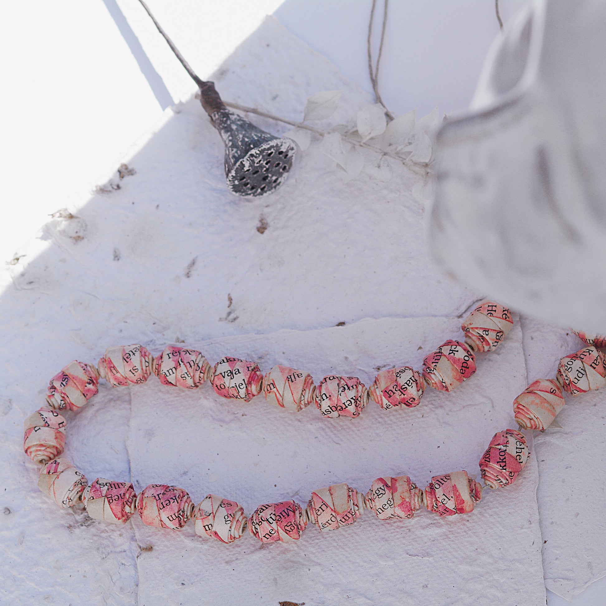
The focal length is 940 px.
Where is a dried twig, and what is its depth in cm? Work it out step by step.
Position in the image: (323, 134)
Opposite edges: (224, 101), (423, 168)
Span in the image = sqrt((423 - 224)^2 + (168 - 101)^2) = 210 px
Actual span ≈ 6.5 cm
Distance from the camera = focal length * actual span / span in the image = 940 * 6.5 / 210 = 29.1 cm
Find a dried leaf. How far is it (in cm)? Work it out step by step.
Position in the image: (322, 105)
Opposite edges: (303, 119), (342, 91)
Span in the image = sqrt((342 - 303)^2 + (119 - 91)^2) = 48 px
Actual span ≈ 1.5 cm
Distance from the camera = focal length * actual span / span in the image = 940 * 1.5 / 48 = 29.4 cm
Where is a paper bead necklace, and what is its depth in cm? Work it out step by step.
Position in the image: (295, 399)
Opposite edges: (32, 459), (605, 382)
Span in the image = sqrt((605 - 32)^2 + (459 - 382)^2) = 578 px
Actual span ≈ 16.3 cm
Distance from the camera = focal length * actual span / span in the image = 940 * 16.3 / 578 = 26.5 cm
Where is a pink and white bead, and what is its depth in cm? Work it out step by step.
Position in the image: (181, 367)
Opposite edges: (151, 363), (211, 372)
Span in the image = sqrt((211 - 151)^2 + (372 - 363)^2) = 61 px
Actual span ≈ 1.7 cm
Distance from the camera = focal length * actual span / span in the image = 940 * 1.7 / 61 = 26.2 cm
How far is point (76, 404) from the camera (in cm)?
27.1
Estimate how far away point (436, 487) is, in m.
0.258
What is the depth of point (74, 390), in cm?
27.0
